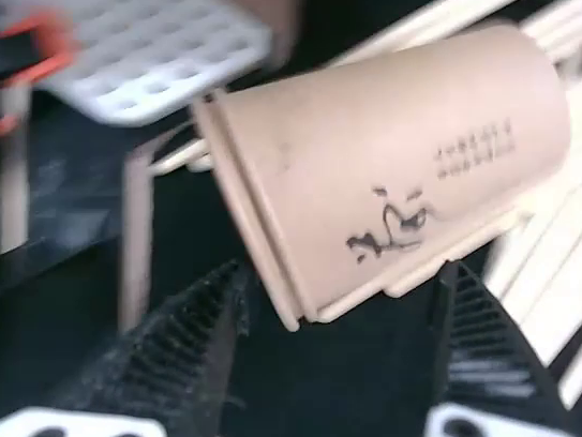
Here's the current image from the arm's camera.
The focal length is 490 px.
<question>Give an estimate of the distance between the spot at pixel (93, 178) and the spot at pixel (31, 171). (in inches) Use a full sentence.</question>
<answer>A straight line from the spot at pixel (93, 178) to the spot at pixel (31, 171) would be 0.8 inches long.</answer>
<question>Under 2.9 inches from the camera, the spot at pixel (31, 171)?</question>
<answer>no</answer>
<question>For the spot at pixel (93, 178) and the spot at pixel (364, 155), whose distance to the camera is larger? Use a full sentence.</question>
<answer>Of the spot at pixel (93, 178) and the spot at pixel (364, 155), the one sitting further away is the spot at pixel (93, 178).</answer>
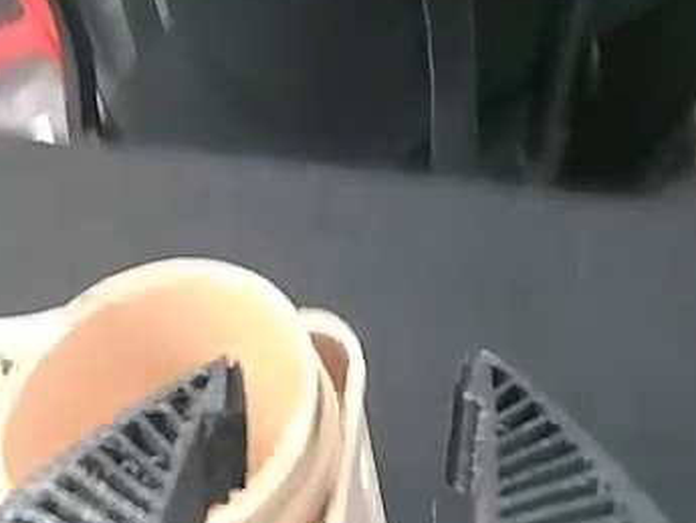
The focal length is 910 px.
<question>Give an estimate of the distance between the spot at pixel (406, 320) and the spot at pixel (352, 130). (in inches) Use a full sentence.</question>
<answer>A straight line from the spot at pixel (406, 320) to the spot at pixel (352, 130) would be 11.8 inches long.</answer>
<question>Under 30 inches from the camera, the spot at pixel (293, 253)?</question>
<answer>yes</answer>
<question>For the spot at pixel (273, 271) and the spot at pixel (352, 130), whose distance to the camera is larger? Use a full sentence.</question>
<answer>Of the spot at pixel (273, 271) and the spot at pixel (352, 130), the one sitting further away is the spot at pixel (352, 130).</answer>
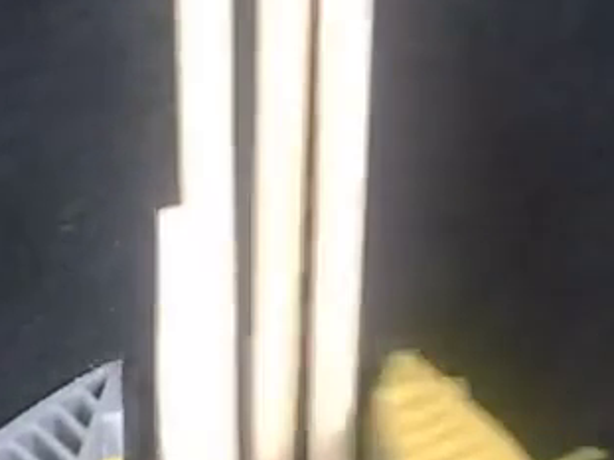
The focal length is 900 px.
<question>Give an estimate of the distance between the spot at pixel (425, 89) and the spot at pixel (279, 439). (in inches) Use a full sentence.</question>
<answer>A straight line from the spot at pixel (425, 89) to the spot at pixel (279, 439) would be 1.8 inches long.</answer>
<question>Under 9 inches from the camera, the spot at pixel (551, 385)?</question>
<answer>yes</answer>
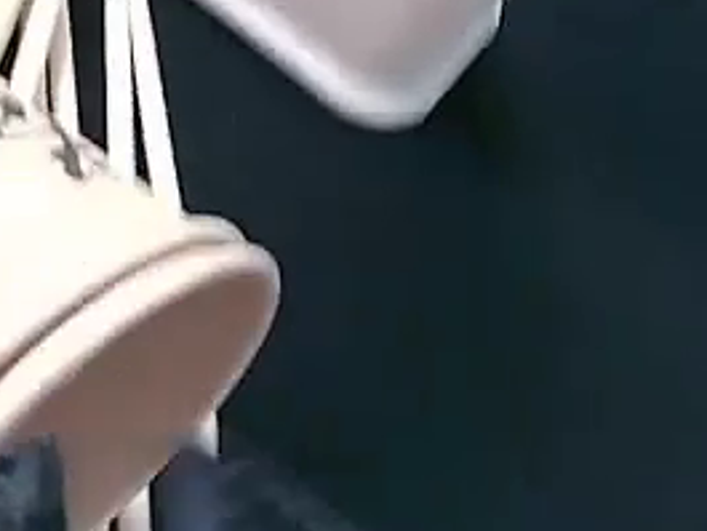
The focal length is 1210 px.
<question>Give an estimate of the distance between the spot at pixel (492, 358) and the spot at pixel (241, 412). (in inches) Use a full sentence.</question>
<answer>A straight line from the spot at pixel (492, 358) to the spot at pixel (241, 412) would be 2.3 inches long.</answer>
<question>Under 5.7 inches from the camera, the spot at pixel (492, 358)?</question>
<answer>no</answer>
